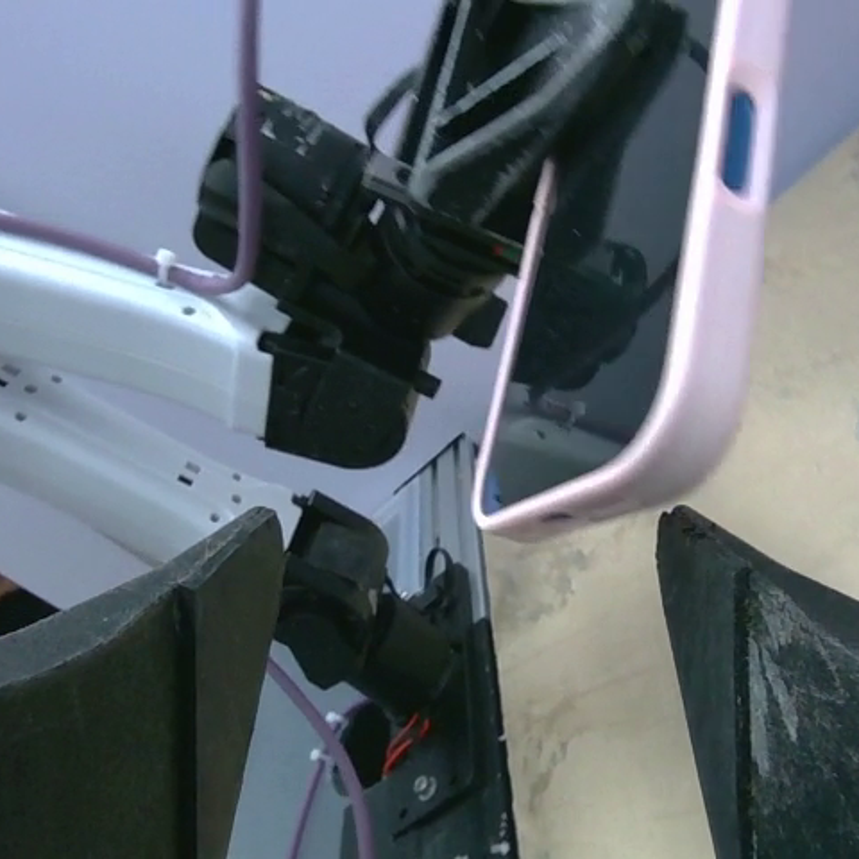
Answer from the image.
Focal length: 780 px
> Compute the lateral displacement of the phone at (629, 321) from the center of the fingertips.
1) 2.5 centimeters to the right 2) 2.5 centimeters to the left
1)
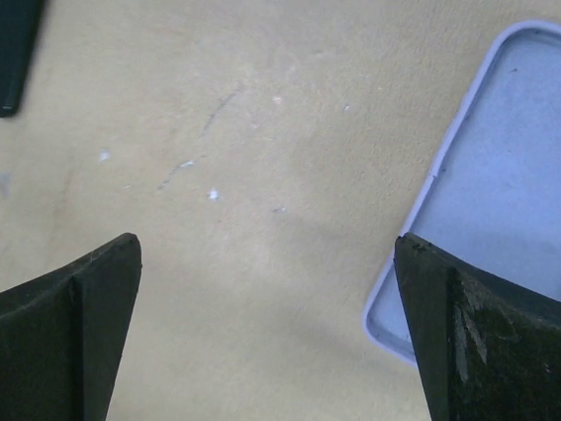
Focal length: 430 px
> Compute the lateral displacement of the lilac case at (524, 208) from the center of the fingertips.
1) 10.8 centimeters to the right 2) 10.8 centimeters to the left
1)
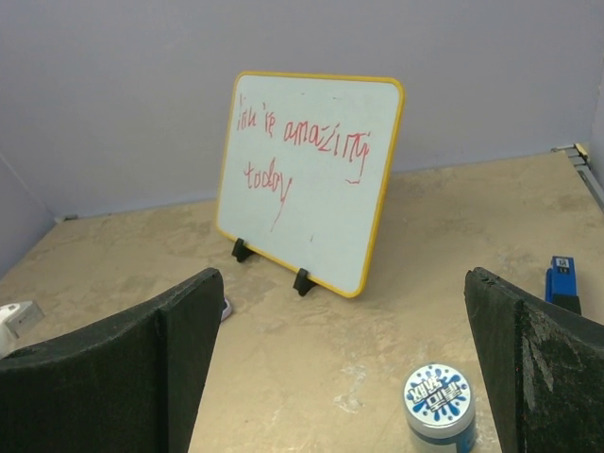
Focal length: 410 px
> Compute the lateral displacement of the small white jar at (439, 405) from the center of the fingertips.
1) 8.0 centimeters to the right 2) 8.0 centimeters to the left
1)
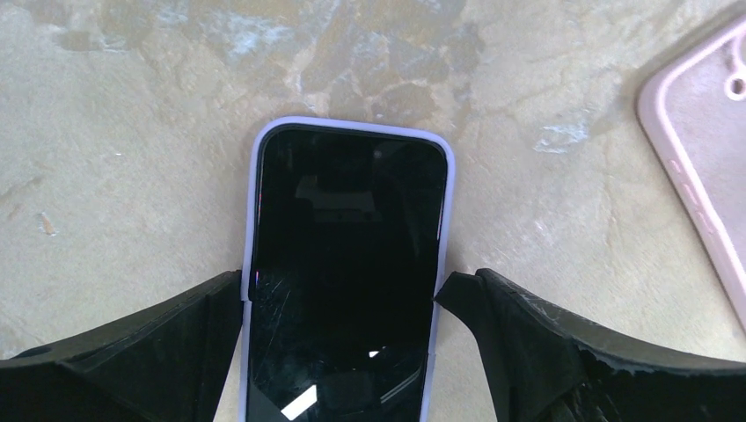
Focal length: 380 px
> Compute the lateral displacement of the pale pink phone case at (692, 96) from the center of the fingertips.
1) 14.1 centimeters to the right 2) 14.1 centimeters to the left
1)
